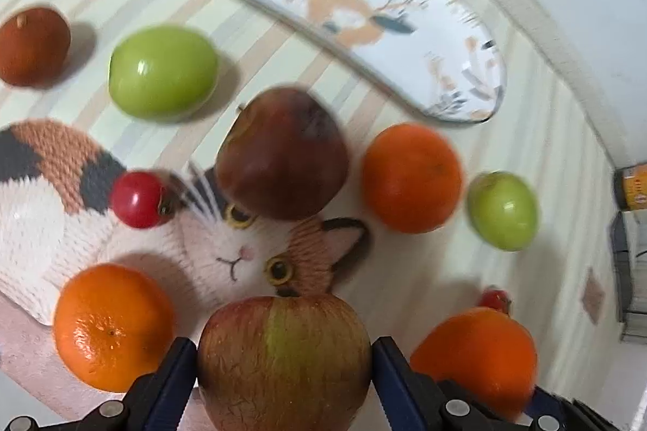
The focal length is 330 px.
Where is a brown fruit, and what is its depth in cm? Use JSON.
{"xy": [284, 155], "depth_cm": 13.2}
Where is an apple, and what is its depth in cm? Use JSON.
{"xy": [501, 204], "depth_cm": 18.3}
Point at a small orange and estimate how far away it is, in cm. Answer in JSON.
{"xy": [114, 317], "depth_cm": 12.9}
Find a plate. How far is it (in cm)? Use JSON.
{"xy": [459, 76], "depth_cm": 21.6}
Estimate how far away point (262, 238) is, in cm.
19.0
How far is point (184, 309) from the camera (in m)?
0.179
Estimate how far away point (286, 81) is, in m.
0.195
